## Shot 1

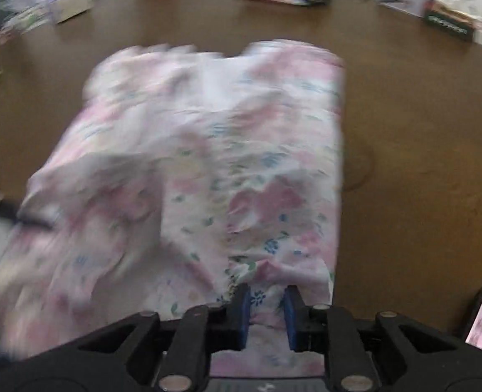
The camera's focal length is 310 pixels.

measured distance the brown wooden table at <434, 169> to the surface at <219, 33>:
34.8 centimetres
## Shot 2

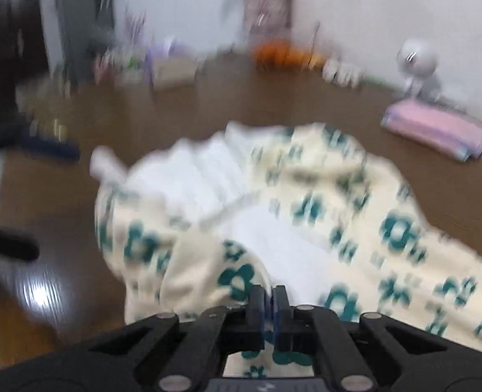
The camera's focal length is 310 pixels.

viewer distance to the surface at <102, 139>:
42.1 centimetres
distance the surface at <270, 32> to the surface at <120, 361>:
86.9 centimetres
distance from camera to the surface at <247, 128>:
40.8 centimetres
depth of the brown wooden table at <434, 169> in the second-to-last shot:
22.5 centimetres
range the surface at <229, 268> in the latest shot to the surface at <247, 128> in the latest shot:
28.9 centimetres
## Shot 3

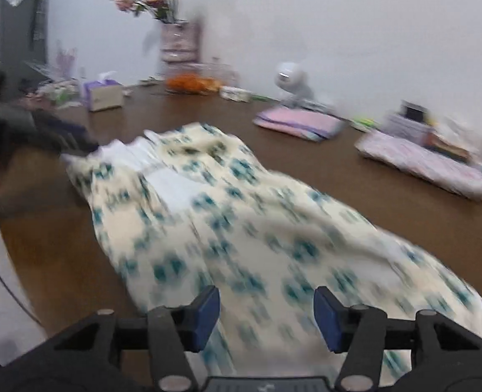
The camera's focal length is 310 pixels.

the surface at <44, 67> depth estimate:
228.2 centimetres
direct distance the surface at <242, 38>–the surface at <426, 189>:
71.7 centimetres
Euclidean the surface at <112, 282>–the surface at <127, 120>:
50.5 centimetres
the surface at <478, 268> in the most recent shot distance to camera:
27.1 centimetres
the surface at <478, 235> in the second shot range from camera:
22.2 centimetres
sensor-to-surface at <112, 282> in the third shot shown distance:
25.2 centimetres
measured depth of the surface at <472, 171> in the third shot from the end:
22.1 centimetres
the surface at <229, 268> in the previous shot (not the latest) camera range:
14.8 centimetres
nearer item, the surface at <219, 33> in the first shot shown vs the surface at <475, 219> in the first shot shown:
The surface at <475, 219> in the first shot shown
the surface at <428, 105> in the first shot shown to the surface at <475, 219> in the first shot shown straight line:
15.1 centimetres
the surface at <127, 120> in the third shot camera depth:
66.7 centimetres
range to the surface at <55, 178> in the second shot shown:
34.2 centimetres
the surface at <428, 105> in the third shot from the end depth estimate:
28.3 centimetres
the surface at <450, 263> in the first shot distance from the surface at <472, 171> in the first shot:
10.8 centimetres
